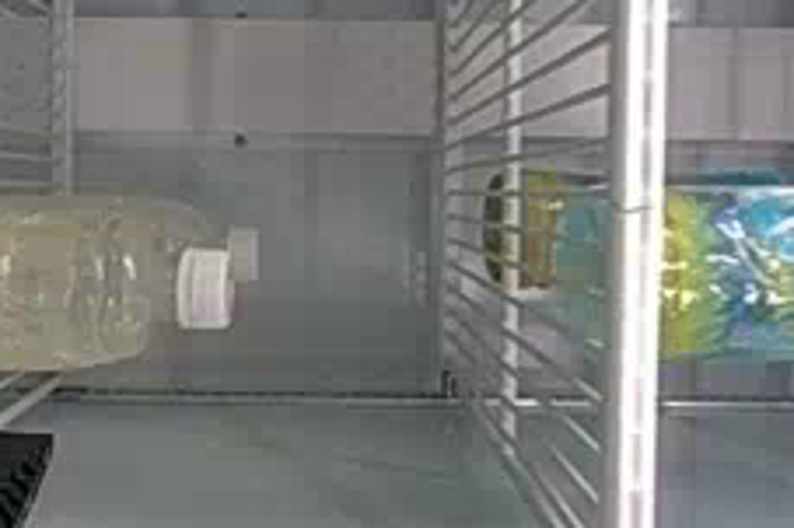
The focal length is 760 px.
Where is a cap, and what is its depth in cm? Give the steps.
Pixel: (208, 288)
Edges: (204, 250), (204, 330)
Apparent size = 330 - 250 = 80 px
Physical size ~ 3.0 cm
Depth = focal length * physical size / apparent size = 760 * 3.0 / 80 = 28.5 cm
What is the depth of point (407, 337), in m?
0.581
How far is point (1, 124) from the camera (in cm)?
54.3
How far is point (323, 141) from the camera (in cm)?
57.1
